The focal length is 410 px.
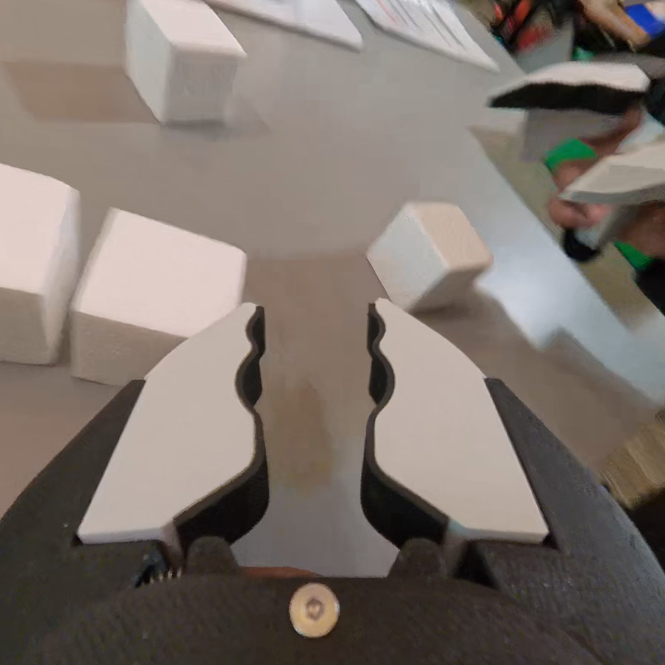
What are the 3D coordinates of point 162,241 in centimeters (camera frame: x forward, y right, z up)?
(14.8, -6.3, 3.4)

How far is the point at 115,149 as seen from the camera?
225mm

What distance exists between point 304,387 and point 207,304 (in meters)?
0.08

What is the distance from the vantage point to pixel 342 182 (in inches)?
12.36

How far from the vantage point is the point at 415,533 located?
0.07 m

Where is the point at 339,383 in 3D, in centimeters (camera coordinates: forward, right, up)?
(21.6, 0.3, -2.7)

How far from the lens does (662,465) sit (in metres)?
1.65

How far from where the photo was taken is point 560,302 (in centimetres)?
37.7

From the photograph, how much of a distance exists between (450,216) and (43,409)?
9.27 inches

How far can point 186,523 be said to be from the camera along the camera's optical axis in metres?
0.06

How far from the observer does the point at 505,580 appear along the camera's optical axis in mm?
57

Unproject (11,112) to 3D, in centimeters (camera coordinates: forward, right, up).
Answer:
(20.5, -16.6, 11.3)

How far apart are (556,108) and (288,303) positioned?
199 millimetres

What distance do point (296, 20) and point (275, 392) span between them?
41.2 centimetres

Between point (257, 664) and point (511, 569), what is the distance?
0.120 ft

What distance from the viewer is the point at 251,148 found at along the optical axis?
282 mm

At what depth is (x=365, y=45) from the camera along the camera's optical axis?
478 mm
